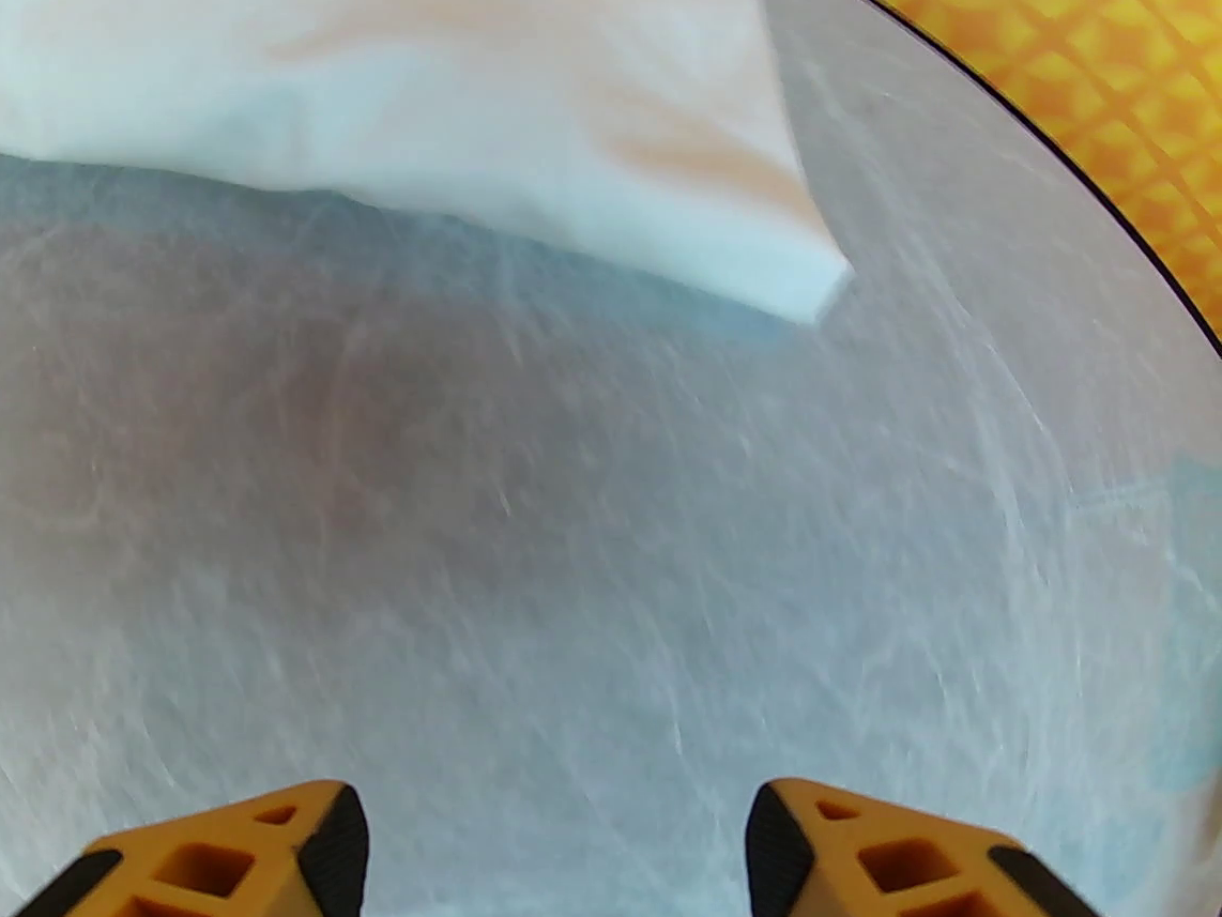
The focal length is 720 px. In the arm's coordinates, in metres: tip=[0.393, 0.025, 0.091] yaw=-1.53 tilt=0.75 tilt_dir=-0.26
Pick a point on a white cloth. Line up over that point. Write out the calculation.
White cloth: pixel (539, 56)
Going straight down, the gripper lands at: (412, 703)
Error right in the image ≈ 0.023 m
Error up in the image ≈ 0.169 m
Image right, in the arm's axes = (cos(yaw), sin(yaw)) = (cos(-1.53), sin(-1.53)) = (0.041, -0.999)
Image up, in the arm's axes = (-sin(yaw), cos(yaw)) = (0.999, 0.041)
Move = error right × image right + error up × image up = 0.023 × (0.041, -0.999) + 0.169 × (0.999, 0.041) = (0.170, -0.016) m
Goal = tip + move = (0.393, 0.025) + (0.170, -0.016) = (0.563, 0.009) m
Distance to move = √(0.170² + (-0.016)²) = 0.171 m
Already lined up (within 0.02 m)? 0.171 ≥ 0.02, so no
